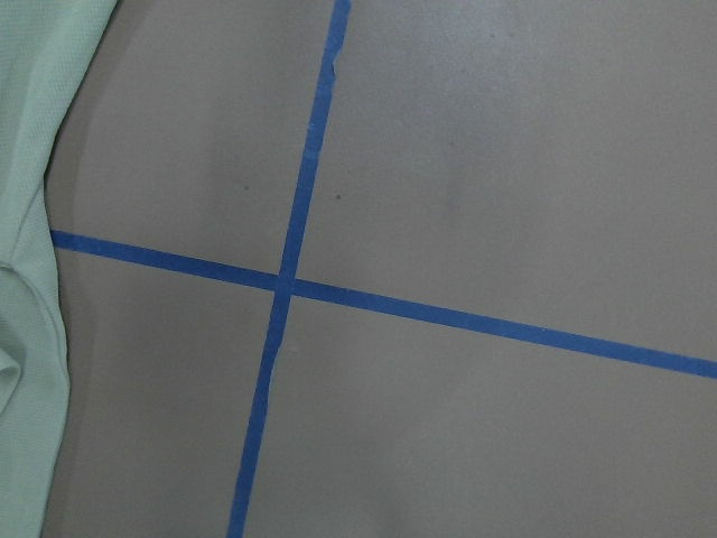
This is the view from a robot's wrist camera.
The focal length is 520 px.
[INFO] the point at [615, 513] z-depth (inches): 12.3
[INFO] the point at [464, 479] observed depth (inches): 12.2
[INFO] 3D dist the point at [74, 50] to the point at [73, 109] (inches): 1.3
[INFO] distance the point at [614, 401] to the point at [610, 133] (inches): 6.3
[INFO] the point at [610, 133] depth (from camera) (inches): 12.0
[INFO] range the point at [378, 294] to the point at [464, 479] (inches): 4.8
